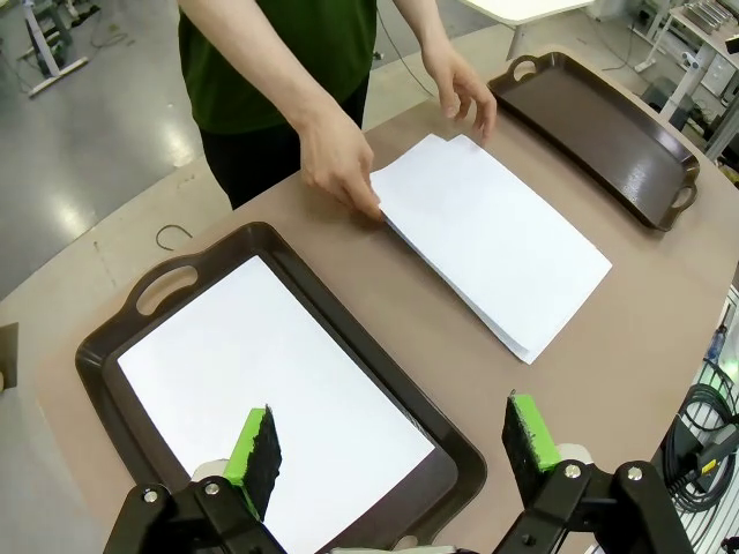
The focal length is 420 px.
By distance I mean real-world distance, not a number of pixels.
d(the spot at (200, 74), the spot at (303, 311)):
0.395m
depth of the spot at (570, 466):
0.098m
the spot at (87, 344) distance from the spot at (37, 173):
1.913m
the spot at (37, 173) range from camera:
1.595m
farther from camera (the spot at (87, 344) vs the spot at (200, 74)):
the spot at (200, 74)
